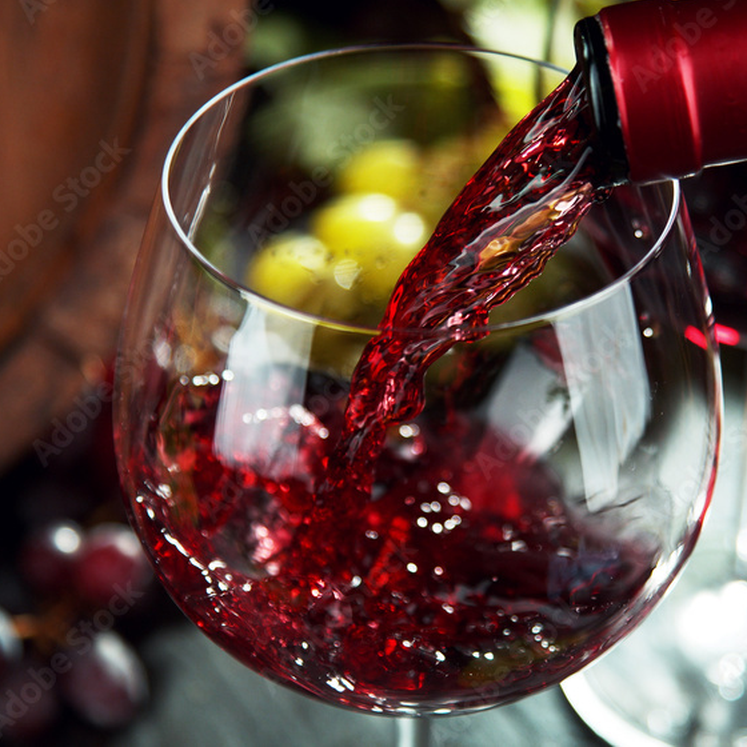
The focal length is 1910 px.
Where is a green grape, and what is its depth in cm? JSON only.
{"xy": [368, 243], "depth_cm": 34.6}
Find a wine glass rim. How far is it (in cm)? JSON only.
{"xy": [362, 327], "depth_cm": 26.2}
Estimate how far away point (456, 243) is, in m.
0.286
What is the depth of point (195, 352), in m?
0.293
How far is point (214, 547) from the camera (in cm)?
29.8
